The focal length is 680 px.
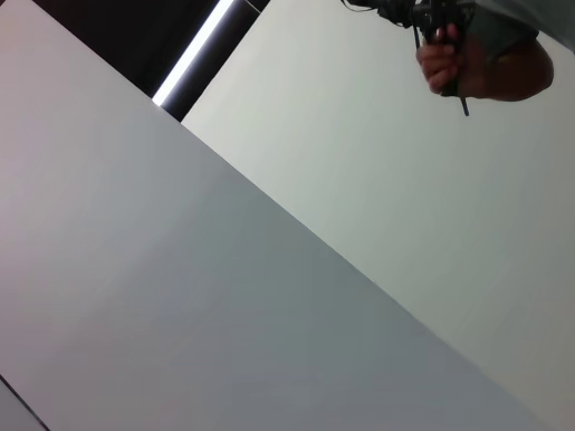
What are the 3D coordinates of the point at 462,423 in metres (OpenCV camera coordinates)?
(0.187, 0.223, 0.729)

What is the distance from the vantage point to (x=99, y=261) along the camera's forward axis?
35.39 inches

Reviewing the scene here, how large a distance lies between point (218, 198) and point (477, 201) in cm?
98.3

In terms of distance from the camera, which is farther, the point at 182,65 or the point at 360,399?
the point at 182,65

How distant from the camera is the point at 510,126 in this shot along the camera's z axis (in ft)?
5.628

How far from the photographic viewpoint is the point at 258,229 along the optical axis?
85.4cm

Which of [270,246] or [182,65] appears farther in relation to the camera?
[182,65]

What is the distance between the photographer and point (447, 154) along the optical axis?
1743 millimetres

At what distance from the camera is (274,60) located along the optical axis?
1965mm

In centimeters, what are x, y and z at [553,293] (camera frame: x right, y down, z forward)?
(61.5, 18.0, 157.9)

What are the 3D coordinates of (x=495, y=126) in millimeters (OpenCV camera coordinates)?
(526, -225, 1726)

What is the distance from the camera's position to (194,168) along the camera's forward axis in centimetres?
90.2

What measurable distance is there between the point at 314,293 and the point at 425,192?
984mm

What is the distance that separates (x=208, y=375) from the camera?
81.8cm

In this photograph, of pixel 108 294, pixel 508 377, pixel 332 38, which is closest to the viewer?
pixel 108 294

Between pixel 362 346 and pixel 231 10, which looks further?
pixel 231 10

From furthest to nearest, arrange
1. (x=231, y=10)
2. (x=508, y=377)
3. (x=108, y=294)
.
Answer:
(x=231, y=10)
(x=508, y=377)
(x=108, y=294)

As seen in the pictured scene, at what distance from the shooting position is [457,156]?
1.733m

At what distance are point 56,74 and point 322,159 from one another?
0.935 m

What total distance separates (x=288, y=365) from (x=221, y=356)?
84 mm

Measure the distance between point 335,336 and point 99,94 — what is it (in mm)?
487

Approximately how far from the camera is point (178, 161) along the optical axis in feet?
2.991

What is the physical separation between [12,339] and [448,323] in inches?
40.96
